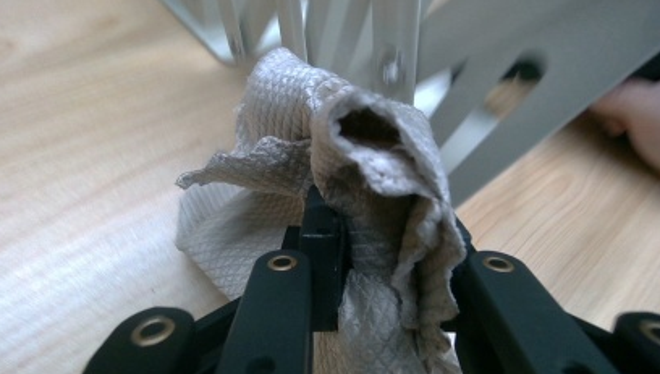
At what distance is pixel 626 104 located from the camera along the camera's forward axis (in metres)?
0.212

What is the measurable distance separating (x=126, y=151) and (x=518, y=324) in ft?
0.558

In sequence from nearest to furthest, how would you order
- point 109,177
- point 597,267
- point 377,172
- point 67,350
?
1. point 377,172
2. point 67,350
3. point 109,177
4. point 597,267

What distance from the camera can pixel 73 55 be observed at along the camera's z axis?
0.181 metres

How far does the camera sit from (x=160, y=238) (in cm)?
15.0

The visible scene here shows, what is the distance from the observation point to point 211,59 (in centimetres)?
20.1

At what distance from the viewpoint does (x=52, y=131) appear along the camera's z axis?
0.526 feet

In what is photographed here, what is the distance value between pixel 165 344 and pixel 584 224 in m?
0.240

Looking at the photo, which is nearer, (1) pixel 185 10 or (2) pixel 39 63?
(2) pixel 39 63

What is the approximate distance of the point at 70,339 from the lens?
126 mm

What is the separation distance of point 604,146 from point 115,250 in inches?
12.28

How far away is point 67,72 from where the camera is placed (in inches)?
6.93

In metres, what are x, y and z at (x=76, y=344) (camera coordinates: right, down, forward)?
(-0.091, 0.056, 0.126)

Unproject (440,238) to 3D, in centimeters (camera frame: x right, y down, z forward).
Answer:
(2.4, 1.1, 7.4)

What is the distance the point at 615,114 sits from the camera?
0.728 feet

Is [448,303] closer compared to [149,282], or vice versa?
[448,303]

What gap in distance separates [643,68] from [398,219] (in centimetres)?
21.4
